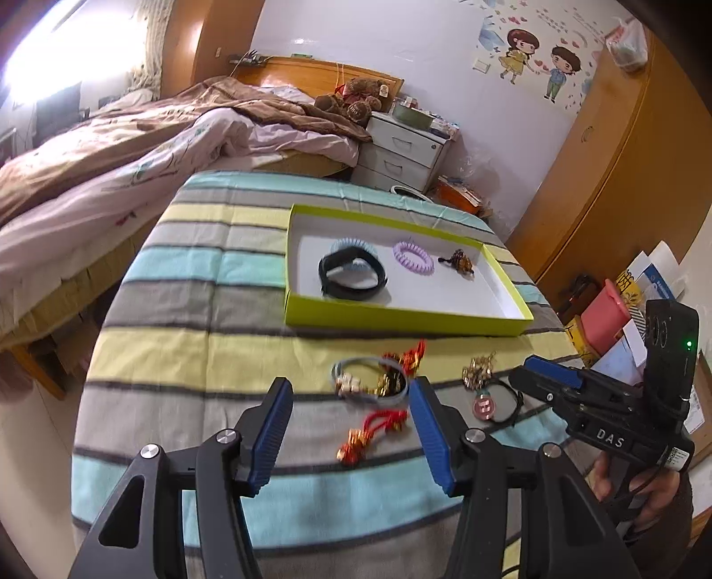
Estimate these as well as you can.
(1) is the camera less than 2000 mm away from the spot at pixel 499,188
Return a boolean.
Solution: True
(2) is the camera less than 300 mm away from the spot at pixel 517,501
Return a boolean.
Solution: True
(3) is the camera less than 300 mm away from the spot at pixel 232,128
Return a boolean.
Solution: False
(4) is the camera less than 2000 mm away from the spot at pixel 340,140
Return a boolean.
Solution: True
